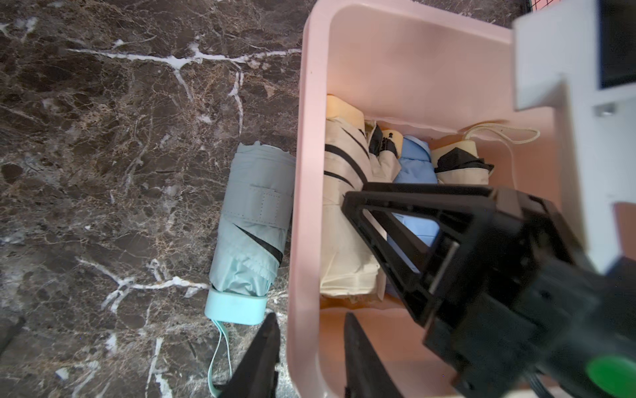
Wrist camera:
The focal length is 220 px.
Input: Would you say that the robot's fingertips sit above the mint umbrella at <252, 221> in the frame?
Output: No.
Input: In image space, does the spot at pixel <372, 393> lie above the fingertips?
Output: No.
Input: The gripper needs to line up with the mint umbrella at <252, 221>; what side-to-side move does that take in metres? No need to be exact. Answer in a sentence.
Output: With respect to the gripper tips, the lateral displacement of the mint umbrella at <252, 221> is 0.05 meters to the left.
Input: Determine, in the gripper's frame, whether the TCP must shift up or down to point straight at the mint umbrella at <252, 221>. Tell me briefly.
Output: It's down.
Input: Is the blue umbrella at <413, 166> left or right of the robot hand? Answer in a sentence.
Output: With the gripper as reference, the blue umbrella at <413, 166> sits to the right.
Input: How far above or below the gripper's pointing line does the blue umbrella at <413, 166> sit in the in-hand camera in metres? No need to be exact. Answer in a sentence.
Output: For the arm to point straight at the blue umbrella at <413, 166>, its up/down shift in the gripper's own frame is 0.01 meters up.
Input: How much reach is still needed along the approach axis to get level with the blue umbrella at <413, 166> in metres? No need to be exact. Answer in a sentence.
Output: To be level with the blue umbrella at <413, 166>, the gripper must still advance 0.16 meters.
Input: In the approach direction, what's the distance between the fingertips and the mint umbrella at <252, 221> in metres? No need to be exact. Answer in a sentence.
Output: In the gripper's forward direction, the gap from the tips to the mint umbrella at <252, 221> measures 0.11 meters.
